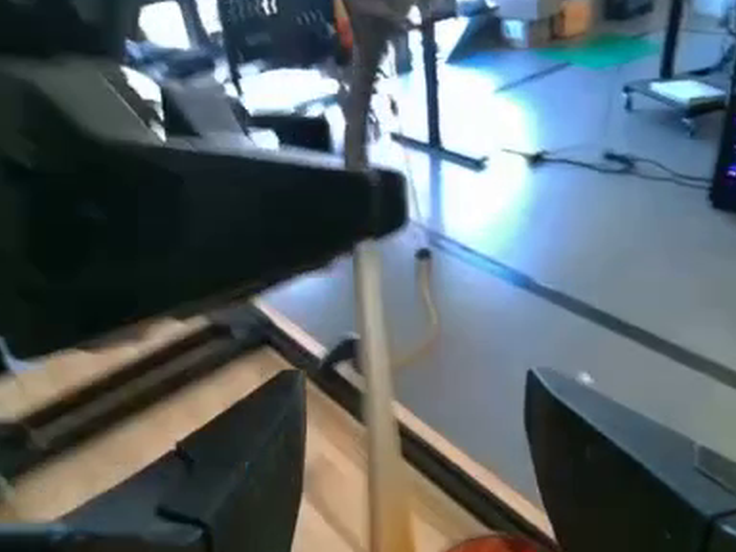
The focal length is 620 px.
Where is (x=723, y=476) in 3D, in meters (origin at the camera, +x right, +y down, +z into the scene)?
(0.039, 0.022, 0.067)

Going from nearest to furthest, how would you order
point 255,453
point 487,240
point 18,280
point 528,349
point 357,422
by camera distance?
point 255,453, point 18,280, point 357,422, point 528,349, point 487,240

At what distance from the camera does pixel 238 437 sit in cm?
7.6

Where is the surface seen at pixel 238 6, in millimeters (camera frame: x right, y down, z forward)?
(-459, -955, 2215)

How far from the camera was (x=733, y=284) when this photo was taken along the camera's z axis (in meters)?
2.237

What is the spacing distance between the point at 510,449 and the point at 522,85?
336.6 centimetres

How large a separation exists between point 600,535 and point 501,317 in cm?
218.9

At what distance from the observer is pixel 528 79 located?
451.0 centimetres

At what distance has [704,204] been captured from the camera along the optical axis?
2.757m

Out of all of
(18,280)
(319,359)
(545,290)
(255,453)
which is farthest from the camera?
(545,290)

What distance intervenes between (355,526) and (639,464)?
1.657 ft

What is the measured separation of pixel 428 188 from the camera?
3.217 metres

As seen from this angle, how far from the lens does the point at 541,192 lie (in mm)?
3026

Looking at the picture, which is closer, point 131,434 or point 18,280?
point 18,280

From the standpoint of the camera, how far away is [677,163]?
3103 mm

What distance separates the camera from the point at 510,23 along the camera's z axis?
495.0cm

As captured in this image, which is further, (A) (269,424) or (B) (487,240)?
(B) (487,240)

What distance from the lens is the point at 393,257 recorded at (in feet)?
8.738

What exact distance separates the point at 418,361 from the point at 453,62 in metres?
3.590

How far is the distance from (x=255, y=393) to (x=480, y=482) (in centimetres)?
49.4

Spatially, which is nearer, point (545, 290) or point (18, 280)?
point (18, 280)

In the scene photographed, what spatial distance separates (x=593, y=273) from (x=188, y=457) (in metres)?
2.485

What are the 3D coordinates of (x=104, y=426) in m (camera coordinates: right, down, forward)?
(-0.286, 0.164, 0.669)
